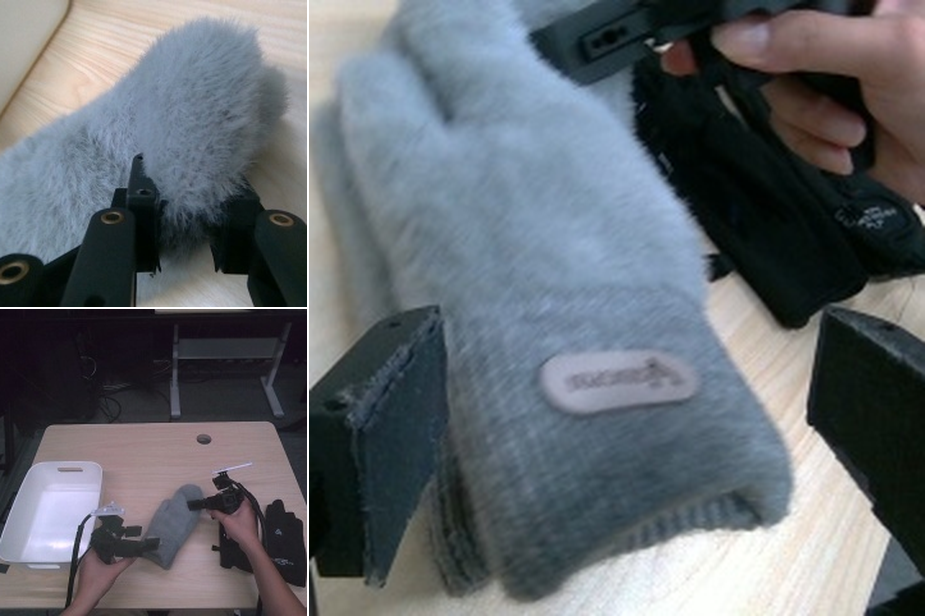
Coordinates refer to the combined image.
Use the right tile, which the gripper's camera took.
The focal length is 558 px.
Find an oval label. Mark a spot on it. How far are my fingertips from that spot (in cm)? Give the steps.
Where the fingertips would meet: at (632, 339), depth ~ 11.2 cm
Oval label: at (618, 380), depth ~ 12.9 cm
Forward = object depth - fingertip depth = 12.9 - 11.2 = 1.7 cm
Right of the fingertips ~ -0.2 cm
Down from the fingertips ~ 1.1 cm
Distance = sqrt(forward**2 + right**2 + down**2) = sqrt(1.7**2 + (-0.2)**2 + 1.1**2) = 2.0 cm
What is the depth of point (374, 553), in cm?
7.0
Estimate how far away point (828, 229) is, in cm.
30.1
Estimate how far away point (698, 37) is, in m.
0.210
